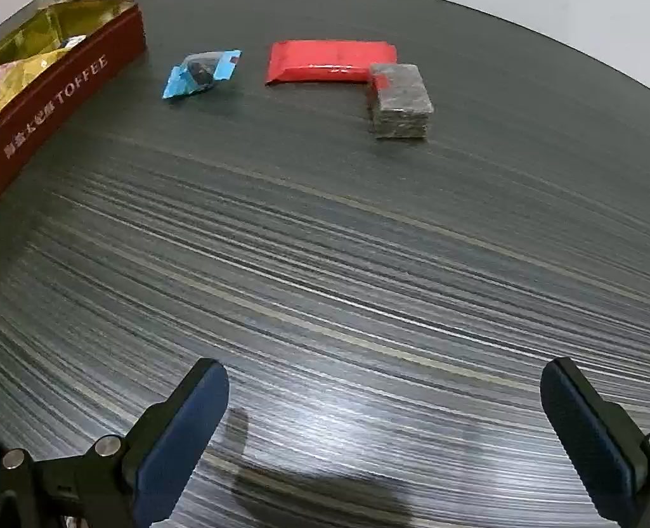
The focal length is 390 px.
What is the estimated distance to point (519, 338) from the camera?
182 mm

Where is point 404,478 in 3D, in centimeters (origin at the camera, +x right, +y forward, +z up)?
(3.1, 14.8, -9.3)

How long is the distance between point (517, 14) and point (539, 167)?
11.51 inches

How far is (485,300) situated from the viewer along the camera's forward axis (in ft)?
0.63

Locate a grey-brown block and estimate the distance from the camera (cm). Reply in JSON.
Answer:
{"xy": [400, 99], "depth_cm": 23.3}

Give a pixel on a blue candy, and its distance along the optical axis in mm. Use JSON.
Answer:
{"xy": [200, 73], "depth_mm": 252}

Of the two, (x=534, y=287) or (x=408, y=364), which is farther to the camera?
(x=534, y=287)

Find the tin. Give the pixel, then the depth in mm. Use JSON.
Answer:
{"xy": [70, 99], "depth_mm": 250}

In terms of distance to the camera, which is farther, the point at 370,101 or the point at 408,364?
the point at 370,101

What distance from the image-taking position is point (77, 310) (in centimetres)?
18.0

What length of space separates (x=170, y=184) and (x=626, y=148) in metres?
0.39

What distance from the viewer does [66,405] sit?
155 millimetres

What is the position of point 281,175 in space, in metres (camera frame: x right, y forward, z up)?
(-0.027, 0.231, 0.053)

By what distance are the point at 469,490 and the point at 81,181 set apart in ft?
0.94

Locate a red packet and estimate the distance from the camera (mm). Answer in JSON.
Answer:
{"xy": [327, 61], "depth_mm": 276}

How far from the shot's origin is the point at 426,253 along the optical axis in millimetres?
207

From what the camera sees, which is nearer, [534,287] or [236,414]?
[236,414]

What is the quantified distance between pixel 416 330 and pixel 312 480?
86 mm

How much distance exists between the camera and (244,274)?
0.20m

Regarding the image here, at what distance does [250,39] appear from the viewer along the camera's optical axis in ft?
1.04

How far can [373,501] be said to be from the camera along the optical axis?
14.3cm
